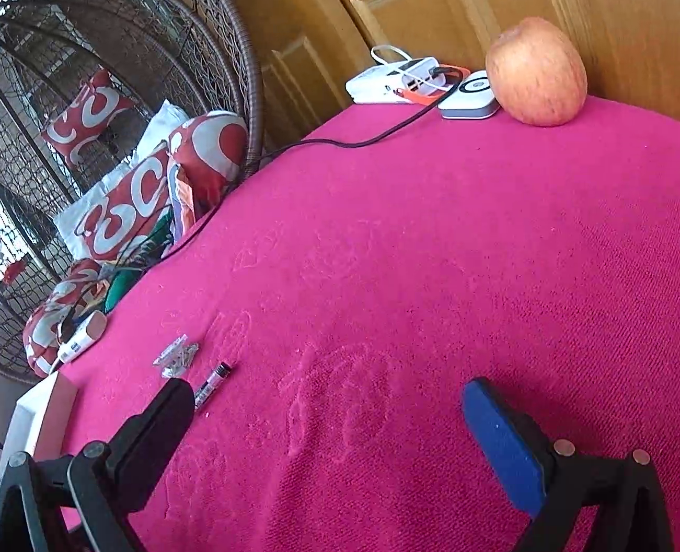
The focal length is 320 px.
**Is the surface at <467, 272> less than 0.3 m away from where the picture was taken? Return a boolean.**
True

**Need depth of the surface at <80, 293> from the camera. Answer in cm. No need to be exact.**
In this image, the depth of the surface at <80, 293> is roughly 58 cm.

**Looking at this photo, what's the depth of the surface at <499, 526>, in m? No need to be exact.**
The surface at <499, 526> has a depth from the camera of 0.07 m.

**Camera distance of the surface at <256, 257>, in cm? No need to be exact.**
The camera is separated from the surface at <256, 257> by 28 cm.

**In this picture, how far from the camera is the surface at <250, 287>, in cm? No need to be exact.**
The range from the camera to the surface at <250, 287> is 25 cm.

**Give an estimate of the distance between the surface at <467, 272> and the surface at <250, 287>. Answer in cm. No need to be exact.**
The estimated distance from the surface at <250, 287> to the surface at <467, 272> is 17 cm.

